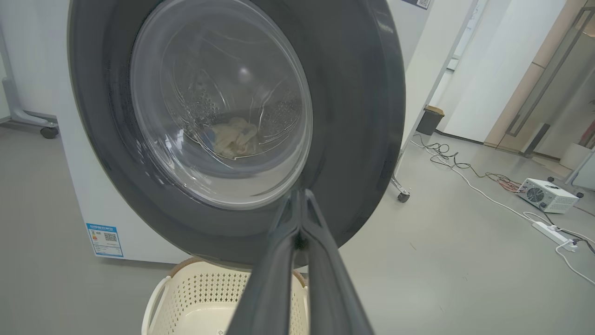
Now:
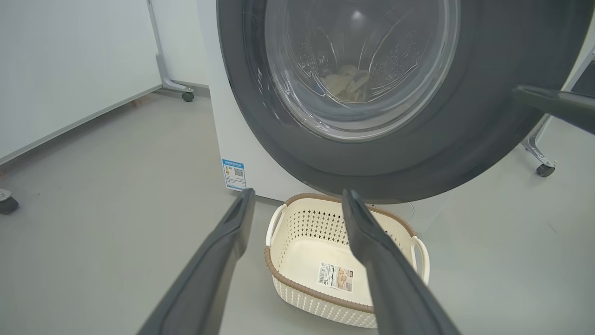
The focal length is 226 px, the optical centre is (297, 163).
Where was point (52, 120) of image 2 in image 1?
out of view
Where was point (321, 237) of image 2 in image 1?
[218, 299]
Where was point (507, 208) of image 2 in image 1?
[380, 235]
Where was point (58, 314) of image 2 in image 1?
out of view
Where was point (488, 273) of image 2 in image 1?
[371, 301]
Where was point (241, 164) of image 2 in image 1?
[114, 228]
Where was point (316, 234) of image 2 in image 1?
[211, 298]
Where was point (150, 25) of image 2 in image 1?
out of view
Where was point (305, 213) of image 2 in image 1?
[196, 278]
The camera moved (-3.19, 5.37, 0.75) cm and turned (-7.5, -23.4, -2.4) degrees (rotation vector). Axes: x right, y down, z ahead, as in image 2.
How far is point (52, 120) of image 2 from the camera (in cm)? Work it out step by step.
Same point in image 1: out of view, so can't triangulate
Depth ≈ 82.9 cm
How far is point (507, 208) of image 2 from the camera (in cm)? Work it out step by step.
Same point in image 1: (380, 235)
Lens distortion: too large to triangulate
Depth ≈ 73.0 cm
